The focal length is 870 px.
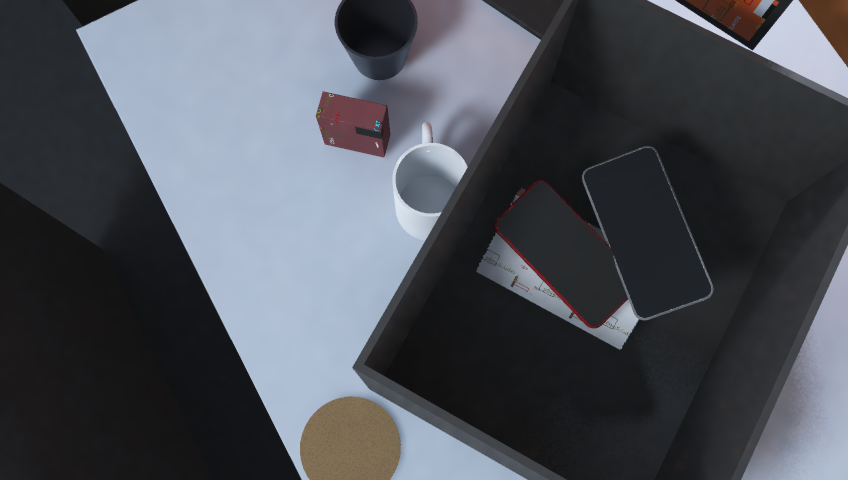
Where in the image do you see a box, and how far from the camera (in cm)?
(353, 124), 87.5 cm

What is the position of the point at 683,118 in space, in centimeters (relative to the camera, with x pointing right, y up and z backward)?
(26.7, 12.5, -89.3)

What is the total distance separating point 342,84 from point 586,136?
0.28m

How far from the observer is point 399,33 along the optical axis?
3.190ft

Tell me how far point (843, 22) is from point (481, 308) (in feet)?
1.85

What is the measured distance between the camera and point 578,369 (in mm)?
894

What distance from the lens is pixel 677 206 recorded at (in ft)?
2.73

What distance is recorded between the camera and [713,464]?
716 millimetres

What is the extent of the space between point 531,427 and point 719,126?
1.170ft

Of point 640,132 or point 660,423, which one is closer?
point 660,423

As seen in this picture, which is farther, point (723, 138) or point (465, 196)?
point (723, 138)

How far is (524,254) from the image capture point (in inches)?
32.80

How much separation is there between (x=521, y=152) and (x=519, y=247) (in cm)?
15.8

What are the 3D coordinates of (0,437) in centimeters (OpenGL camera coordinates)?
(-39.8, -18.6, -81.7)

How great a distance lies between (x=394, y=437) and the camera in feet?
2.88

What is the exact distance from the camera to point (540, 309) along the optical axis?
909mm

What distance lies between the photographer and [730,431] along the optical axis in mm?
718

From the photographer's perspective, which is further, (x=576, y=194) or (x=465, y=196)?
(x=576, y=194)

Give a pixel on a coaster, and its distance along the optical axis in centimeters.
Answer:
(350, 442), 87.5 centimeters
